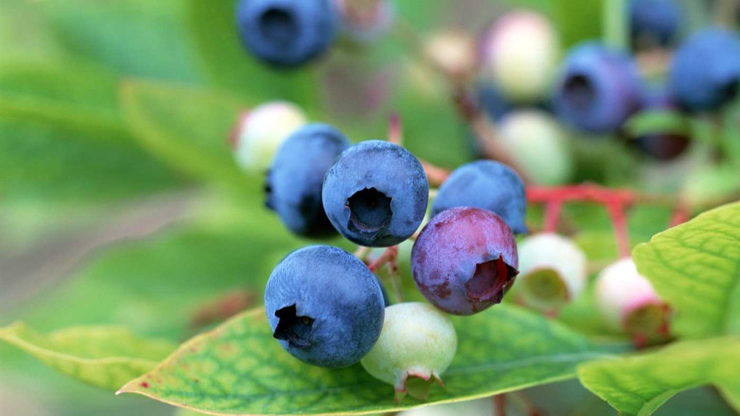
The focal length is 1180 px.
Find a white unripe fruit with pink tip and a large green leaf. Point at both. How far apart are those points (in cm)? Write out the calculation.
White unripe fruit with pink tip: pixel (412, 348), depth: about 13.8 cm
Large green leaf: pixel (312, 389), depth: about 14.5 cm
Gap across the image: about 1.4 cm
Depth gap = 14.5 - 13.8 = 0.7 cm
Total distance = sqrt(gap across the image^2 + depth gap^2) = sqrt(1.4^2 + 0.7^2) = 1.6 cm
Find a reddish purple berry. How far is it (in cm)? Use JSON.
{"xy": [464, 260], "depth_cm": 13.6}
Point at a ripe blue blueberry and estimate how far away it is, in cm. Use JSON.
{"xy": [324, 306], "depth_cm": 13.4}
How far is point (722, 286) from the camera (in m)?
0.154
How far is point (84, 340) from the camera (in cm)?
17.0
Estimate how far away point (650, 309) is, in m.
0.168
